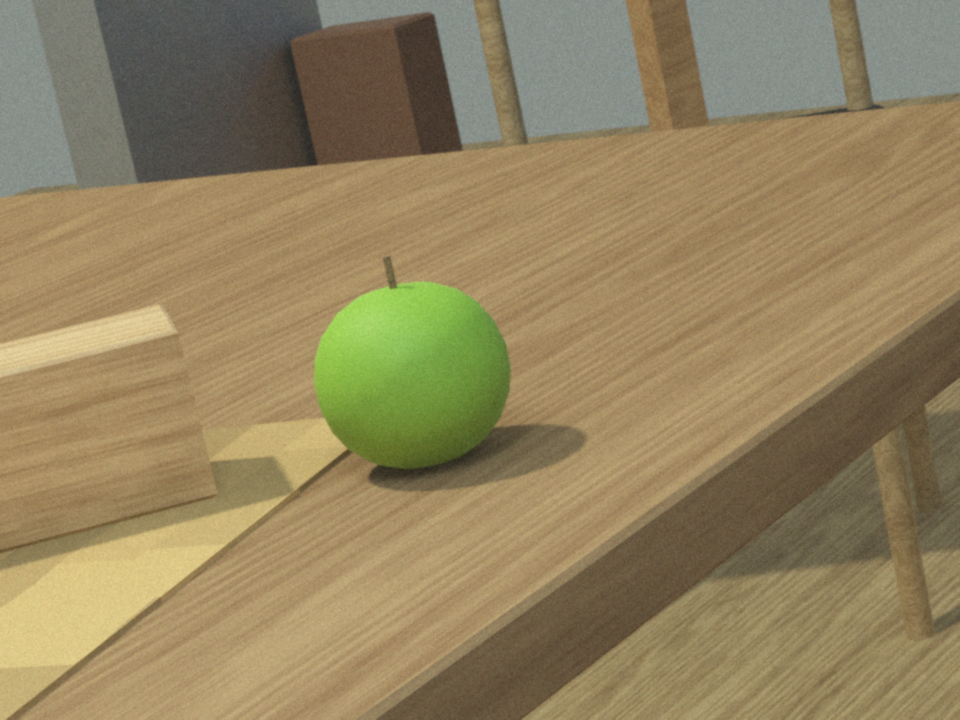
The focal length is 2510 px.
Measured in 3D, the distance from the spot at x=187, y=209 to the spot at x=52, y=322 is 25.7 centimetres.
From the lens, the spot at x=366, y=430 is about 75.9 centimetres away.
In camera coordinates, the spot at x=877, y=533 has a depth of 275.6 centimetres.
